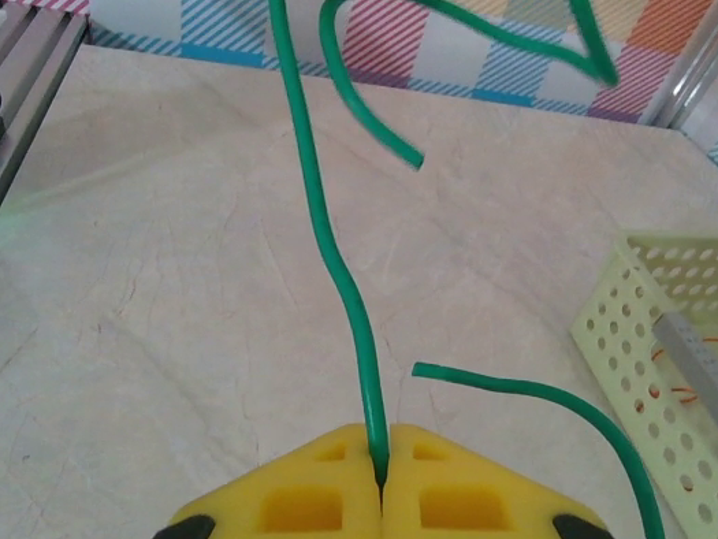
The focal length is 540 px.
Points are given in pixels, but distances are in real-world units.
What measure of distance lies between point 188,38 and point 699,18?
2.009ft

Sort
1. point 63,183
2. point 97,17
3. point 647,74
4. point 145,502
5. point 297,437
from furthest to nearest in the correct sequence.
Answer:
point 647,74
point 97,17
point 63,183
point 297,437
point 145,502

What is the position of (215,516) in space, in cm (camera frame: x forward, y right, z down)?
(6.5, -1.7, 3.0)

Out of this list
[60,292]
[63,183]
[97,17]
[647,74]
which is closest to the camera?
[60,292]

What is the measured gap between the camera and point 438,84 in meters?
0.652

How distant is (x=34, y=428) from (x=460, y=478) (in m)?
0.235

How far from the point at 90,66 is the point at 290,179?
0.219 meters

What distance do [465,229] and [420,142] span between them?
123mm

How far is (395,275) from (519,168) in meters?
0.218

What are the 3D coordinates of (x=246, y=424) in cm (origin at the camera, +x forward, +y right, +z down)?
(26.5, -5.4, 7.5)

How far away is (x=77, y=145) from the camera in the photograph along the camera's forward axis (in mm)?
389

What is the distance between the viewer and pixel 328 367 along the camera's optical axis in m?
0.299

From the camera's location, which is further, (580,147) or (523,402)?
(580,147)

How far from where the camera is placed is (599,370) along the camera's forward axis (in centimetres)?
32.8

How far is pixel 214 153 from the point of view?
1.373 ft

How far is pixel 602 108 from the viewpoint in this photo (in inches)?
28.22

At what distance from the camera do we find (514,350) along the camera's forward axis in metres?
0.338

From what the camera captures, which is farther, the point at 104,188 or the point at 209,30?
the point at 209,30

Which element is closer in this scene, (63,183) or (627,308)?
(627,308)

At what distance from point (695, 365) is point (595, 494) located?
8.6cm

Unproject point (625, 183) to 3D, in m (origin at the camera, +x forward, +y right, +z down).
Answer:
(0.539, 0.273, -0.088)

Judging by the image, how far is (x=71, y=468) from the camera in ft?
0.766

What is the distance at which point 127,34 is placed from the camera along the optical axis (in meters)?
0.558
